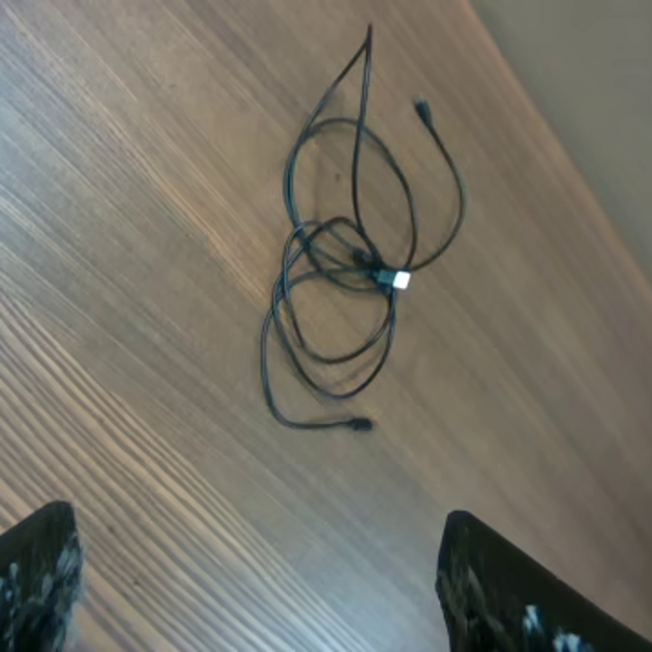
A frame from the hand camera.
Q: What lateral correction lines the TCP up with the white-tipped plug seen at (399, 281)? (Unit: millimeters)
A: The sideways correction needed to align the end effector with the white-tipped plug seen at (399, 281) is 108 millimeters to the right.
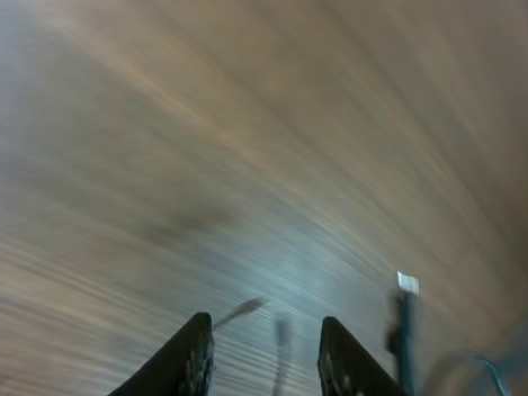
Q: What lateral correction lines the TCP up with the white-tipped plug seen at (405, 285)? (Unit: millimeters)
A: The sideways correction needed to align the end effector with the white-tipped plug seen at (405, 285) is 158 millimeters to the right.
